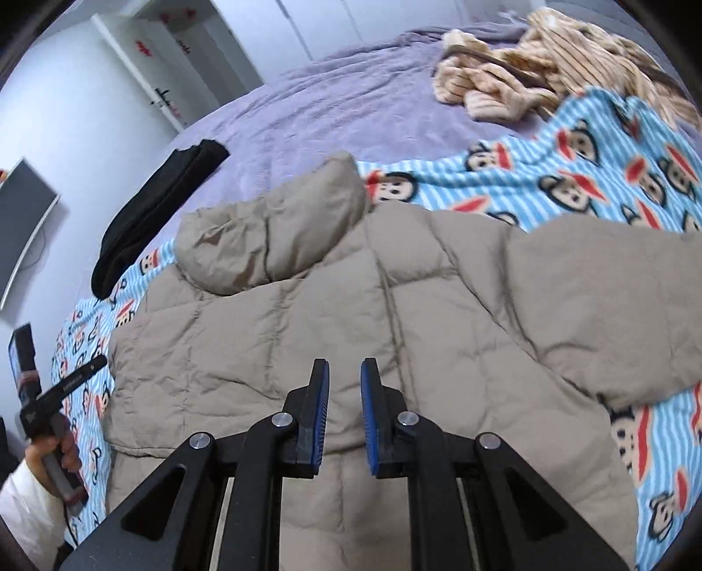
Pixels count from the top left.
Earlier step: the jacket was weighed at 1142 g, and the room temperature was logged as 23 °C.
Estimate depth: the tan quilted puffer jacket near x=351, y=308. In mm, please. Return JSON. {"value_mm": 205}
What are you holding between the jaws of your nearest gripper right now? Nothing; the jaws are open and empty.
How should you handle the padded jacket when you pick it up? Grip a fold of the fabric firmly but gently, and lift slowly so it doesn't snag or tear.
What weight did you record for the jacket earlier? 1142 g
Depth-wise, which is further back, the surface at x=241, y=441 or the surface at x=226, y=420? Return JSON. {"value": "surface at x=226, y=420"}
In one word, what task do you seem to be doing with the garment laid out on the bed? Folding
